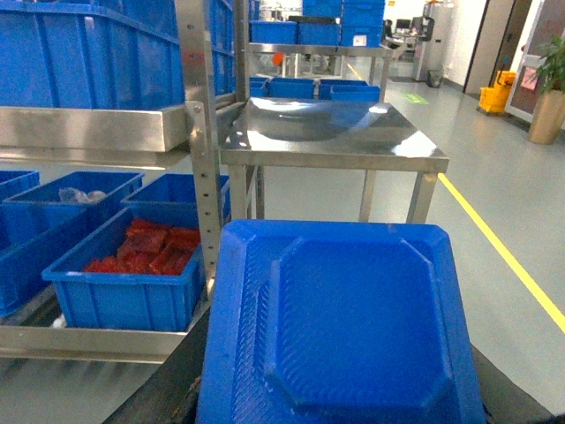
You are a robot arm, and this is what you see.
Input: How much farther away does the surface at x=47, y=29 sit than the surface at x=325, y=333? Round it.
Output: 49 cm
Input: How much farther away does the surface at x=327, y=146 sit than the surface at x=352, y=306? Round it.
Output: 84 cm
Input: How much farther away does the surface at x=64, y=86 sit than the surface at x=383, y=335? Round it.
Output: 53 cm
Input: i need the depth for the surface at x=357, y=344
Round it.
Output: 6 cm
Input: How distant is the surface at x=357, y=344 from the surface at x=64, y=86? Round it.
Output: 70 cm
